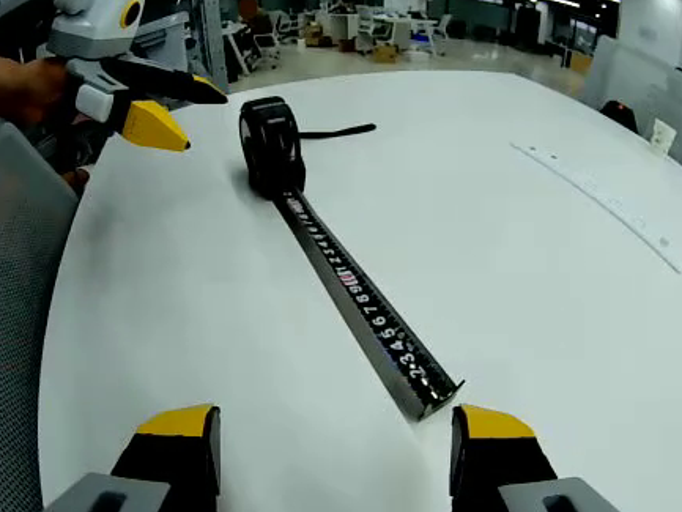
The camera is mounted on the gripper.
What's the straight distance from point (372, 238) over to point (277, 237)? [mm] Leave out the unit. 76
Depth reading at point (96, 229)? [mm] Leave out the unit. 283
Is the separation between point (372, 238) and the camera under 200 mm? Nope
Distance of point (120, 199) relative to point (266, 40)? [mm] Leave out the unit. 5007
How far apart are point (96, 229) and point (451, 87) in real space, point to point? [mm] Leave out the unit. 669
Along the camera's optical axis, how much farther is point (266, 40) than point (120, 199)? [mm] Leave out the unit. 3805
